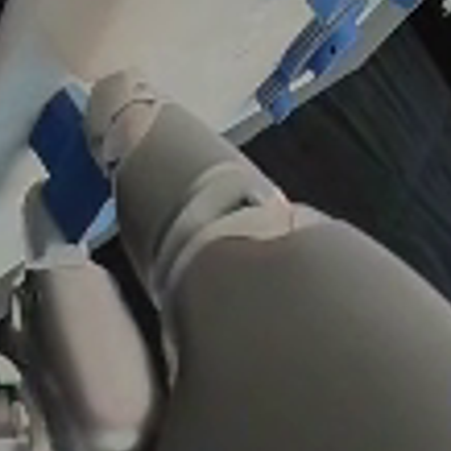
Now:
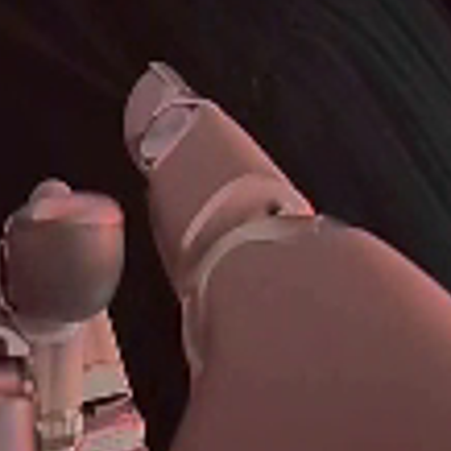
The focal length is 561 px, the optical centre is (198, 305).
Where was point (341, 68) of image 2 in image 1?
[435, 271]
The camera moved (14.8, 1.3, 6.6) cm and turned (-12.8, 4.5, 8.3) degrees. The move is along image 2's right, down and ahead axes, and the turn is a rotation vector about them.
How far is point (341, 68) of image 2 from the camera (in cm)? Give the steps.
In image 1: (435, 271)
Lens distortion: too large to triangulate
Estimated depth ≈ 166.9 cm
